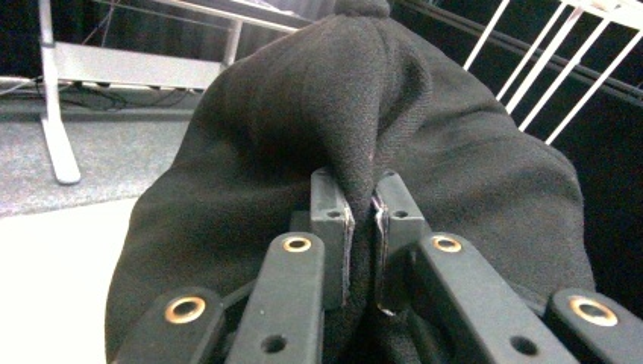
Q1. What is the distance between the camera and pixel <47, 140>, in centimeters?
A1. Its depth is about 131.4 centimeters.

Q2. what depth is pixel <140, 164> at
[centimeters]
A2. Estimated at 144.0 centimeters.

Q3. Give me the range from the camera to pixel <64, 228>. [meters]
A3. 0.396 meters from the camera.

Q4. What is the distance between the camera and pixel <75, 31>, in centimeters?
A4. Approximately 145.8 centimeters.

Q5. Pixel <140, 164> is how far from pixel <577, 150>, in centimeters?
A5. Straight line: 168.0 centimeters.

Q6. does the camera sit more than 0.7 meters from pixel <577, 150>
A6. Yes.

